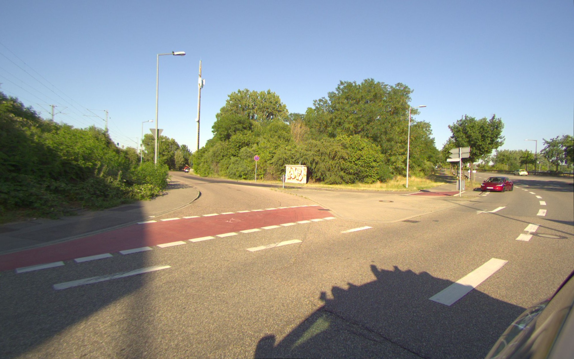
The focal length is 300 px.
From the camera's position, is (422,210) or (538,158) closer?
(422,210)

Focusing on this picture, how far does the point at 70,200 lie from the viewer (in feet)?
32.5

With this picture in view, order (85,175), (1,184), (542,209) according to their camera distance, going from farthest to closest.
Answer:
(542,209), (85,175), (1,184)

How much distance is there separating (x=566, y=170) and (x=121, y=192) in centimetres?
9297

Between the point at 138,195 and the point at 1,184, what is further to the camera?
the point at 138,195

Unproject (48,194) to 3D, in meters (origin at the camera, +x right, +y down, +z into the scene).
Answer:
(-7.36, 0.54, 9.30)

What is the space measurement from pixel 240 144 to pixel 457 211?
111 feet

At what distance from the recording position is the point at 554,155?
6902 centimetres

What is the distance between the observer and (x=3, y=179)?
27.9 feet

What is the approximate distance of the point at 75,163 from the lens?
10946mm

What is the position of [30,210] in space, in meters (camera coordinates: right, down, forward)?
(-7.03, 0.91, 8.24)

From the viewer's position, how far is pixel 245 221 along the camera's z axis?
8.74m

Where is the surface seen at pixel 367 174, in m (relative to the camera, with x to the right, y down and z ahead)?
(9.77, -0.16, 34.31)

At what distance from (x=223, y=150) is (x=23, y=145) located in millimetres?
33605

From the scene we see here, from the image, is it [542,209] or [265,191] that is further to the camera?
[265,191]

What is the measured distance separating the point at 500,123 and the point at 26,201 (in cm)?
3955

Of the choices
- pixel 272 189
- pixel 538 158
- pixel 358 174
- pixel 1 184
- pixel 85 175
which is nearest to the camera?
pixel 1 184

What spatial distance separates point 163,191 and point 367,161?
24.0 m

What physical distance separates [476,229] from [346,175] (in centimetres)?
2505

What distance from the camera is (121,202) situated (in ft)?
37.5

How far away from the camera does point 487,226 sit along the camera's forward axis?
29.8ft

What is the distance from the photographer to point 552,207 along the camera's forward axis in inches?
555

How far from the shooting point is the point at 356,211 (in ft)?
37.7
